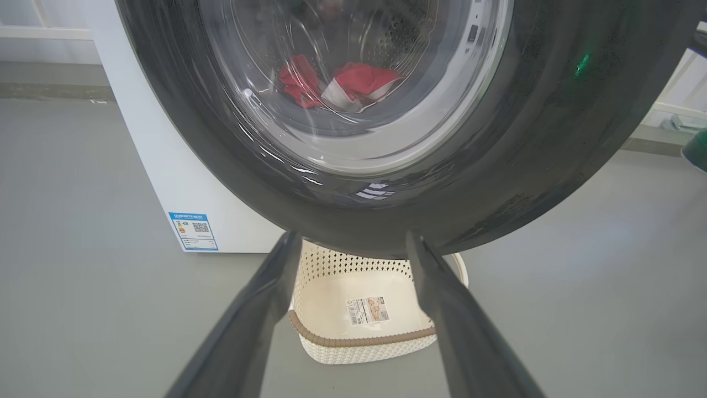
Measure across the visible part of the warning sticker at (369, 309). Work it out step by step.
Actual size ≈ 7.5 cm
Edge pixels: (348, 313), (386, 307)
Size in the image = √((386 - 348)² + (313 - 307)²) = 38 px
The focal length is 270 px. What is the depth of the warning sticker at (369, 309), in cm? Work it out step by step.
Distance from the camera = focal length · actual size / size in the image = 270 · 7.5 / 38 = 53.3 cm
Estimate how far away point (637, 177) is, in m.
0.99
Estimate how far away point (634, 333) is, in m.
0.53
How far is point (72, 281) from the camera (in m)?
0.50
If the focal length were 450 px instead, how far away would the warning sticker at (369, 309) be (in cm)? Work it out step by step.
Distance from the camera = focal length · actual size / size in the image = 450 · 7.5 / 38 = 88.8 cm
